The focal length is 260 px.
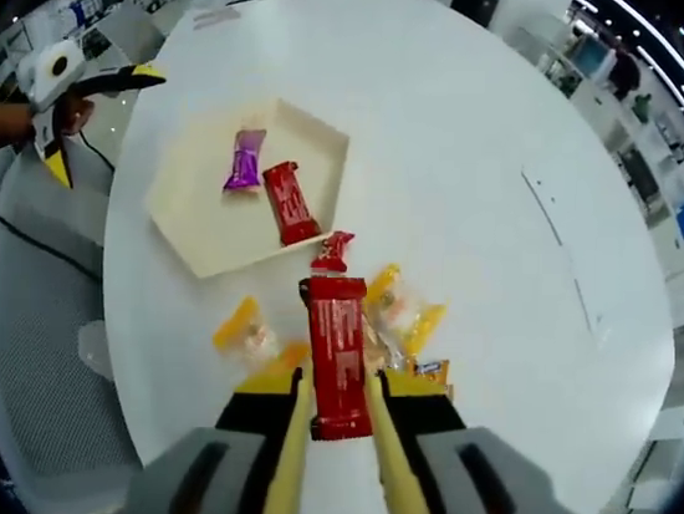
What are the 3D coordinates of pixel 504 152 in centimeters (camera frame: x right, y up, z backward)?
(24.9, 16.0, -32.2)

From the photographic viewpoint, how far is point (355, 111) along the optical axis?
313mm

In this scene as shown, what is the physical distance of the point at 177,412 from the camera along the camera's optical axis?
172 millimetres

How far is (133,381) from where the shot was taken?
0.570ft

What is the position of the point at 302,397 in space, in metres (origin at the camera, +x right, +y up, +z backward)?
(-0.014, -0.050, -0.082)

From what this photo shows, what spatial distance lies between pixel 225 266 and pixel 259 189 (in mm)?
83

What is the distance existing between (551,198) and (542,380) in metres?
0.267

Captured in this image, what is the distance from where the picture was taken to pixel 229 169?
255mm

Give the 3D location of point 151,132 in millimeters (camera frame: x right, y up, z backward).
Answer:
(-285, 185, -280)

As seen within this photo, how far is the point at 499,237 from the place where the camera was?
0.265m

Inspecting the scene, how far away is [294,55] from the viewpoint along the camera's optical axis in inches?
14.40

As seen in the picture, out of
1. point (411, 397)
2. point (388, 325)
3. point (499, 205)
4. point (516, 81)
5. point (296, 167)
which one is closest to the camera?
point (411, 397)

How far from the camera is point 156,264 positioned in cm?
21.8

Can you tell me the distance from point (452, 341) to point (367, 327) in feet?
0.285

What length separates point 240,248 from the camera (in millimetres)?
226

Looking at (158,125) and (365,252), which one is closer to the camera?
(365,252)

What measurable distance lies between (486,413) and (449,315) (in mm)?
113

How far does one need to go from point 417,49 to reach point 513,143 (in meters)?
0.310

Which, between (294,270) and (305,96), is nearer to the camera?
(294,270)

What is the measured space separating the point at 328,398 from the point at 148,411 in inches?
7.92

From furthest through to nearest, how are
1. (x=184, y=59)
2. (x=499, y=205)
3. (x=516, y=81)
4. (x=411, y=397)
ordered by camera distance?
(x=516, y=81) > (x=184, y=59) > (x=499, y=205) > (x=411, y=397)

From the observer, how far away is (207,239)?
0.743ft

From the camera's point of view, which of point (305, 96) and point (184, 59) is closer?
point (305, 96)
